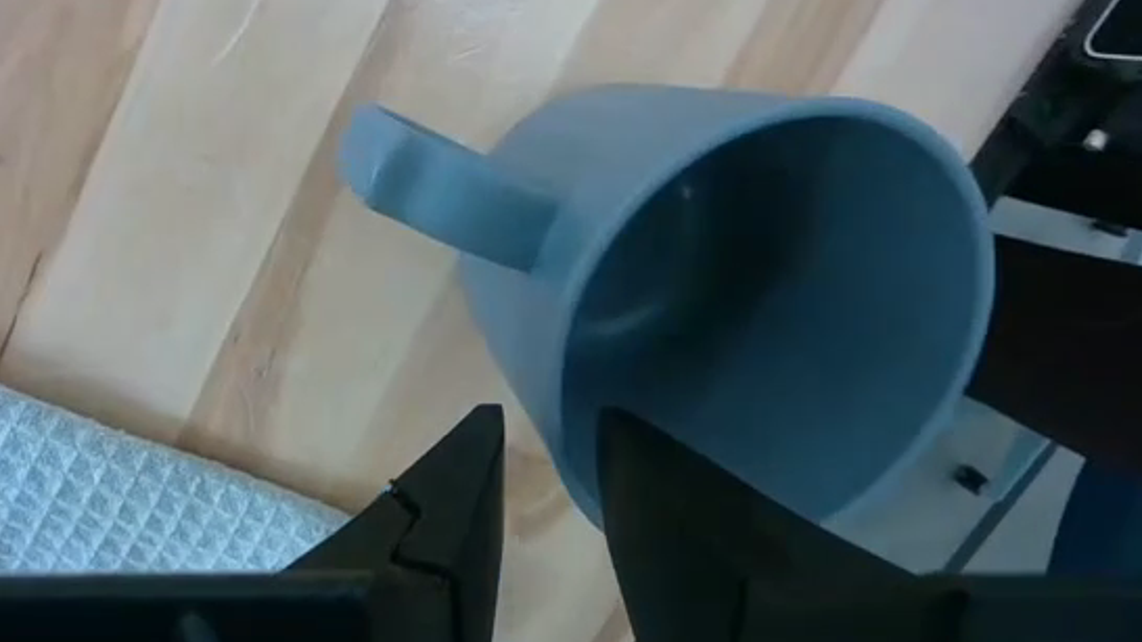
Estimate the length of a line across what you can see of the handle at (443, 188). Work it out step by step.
True span ≈ 1.4 cm
Endpoints: (422, 233), (462, 148)
Apparent span = √((462 − 422)² + (233 − 148)²) = 94 px
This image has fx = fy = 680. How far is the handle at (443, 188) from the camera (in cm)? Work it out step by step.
Distance from the camera = focal length × true span ÷ apparent span = 680 × 1.4 ÷ 94 = 10.1 cm
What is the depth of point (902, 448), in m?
0.130
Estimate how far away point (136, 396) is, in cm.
17.9
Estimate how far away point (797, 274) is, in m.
0.154
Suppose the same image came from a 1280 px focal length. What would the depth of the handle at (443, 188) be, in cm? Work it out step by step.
Distance from the camera = focal length × true span ÷ apparent span = 1280 × 1.4 ÷ 94 = 19.1 cm
